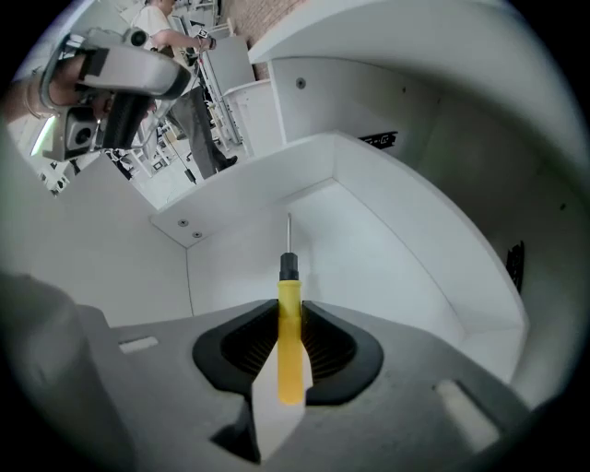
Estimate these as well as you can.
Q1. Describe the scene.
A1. A gripper holds a yellow-handled screwdriver over an open white drawer. At the upper left, a hand holds another device, and a person stands in a cluttered room behind it. Part of a brick wall is visible at the top.

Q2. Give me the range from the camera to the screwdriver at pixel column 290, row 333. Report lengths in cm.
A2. 9.9 cm, roughly.

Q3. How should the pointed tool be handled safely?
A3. Hold it firmly by the handle and keep the metal tip pointed away from people.

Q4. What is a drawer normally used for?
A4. Storing things

